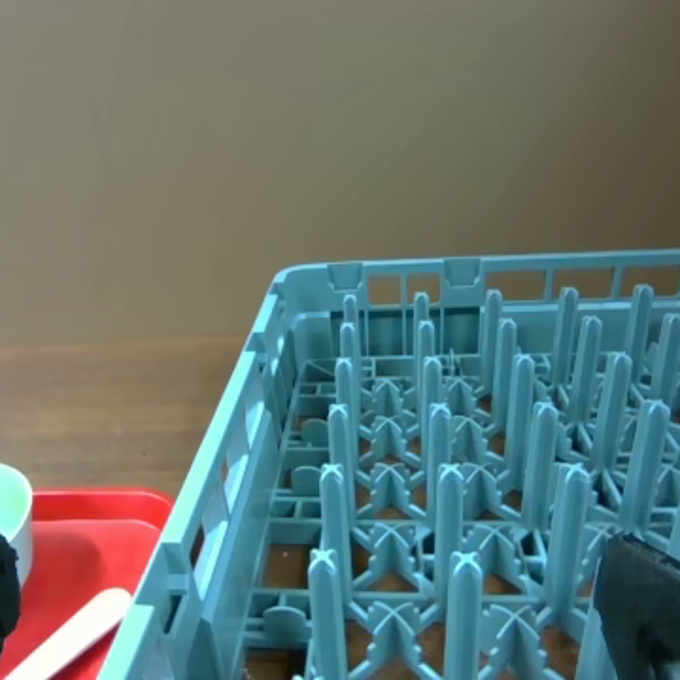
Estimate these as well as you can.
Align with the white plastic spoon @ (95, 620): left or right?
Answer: left
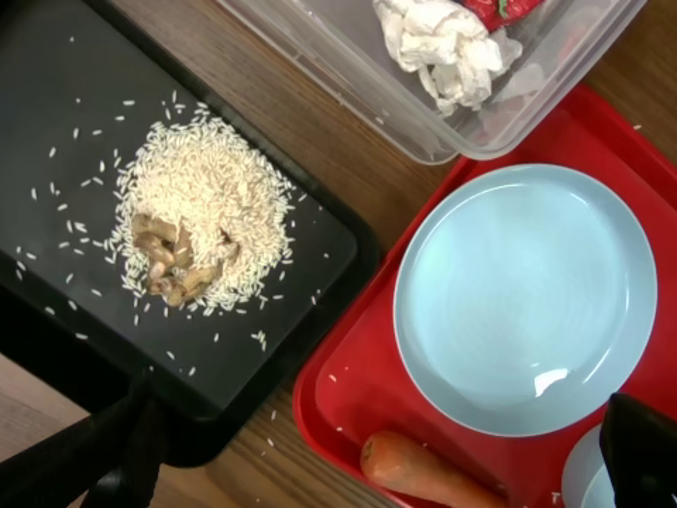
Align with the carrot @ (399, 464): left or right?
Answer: right
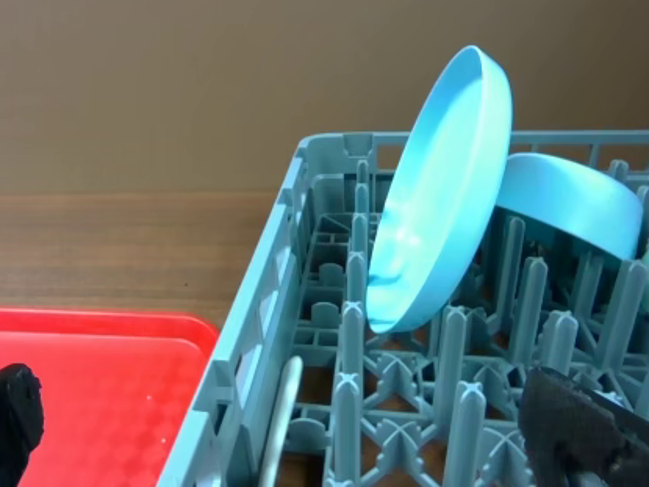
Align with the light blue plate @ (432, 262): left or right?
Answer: right
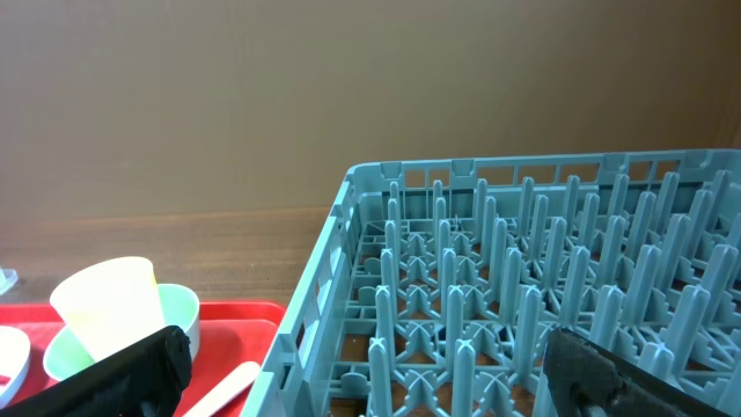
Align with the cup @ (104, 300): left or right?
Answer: left
